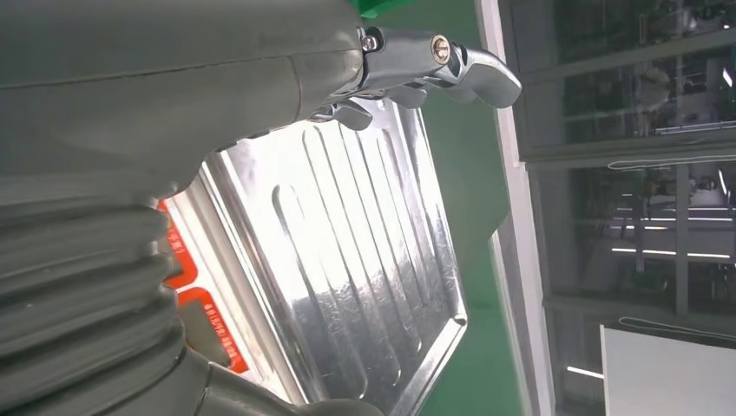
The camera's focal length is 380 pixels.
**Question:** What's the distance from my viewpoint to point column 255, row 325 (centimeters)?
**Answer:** Around 23.2 centimeters.

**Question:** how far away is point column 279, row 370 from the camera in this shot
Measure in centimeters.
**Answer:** Somewhere near 24.5 centimeters.

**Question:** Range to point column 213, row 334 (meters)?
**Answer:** The depth is 0.221 meters.

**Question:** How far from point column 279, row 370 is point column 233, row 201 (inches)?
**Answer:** They're about 4.6 inches apart.

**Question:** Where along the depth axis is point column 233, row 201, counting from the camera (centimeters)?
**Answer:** It's about 21.5 centimeters away.

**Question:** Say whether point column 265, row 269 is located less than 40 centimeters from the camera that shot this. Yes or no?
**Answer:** Yes.

